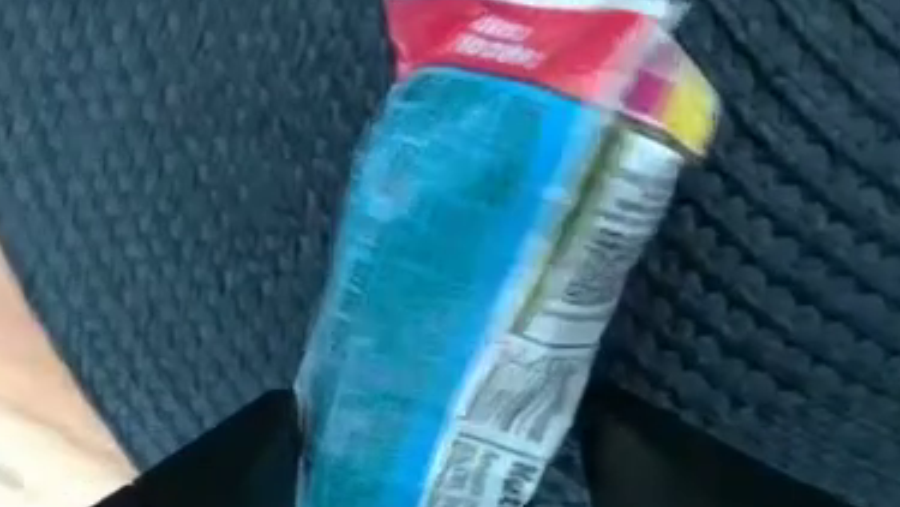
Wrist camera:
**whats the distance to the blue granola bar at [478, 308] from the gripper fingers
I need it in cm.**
2.3 centimeters.

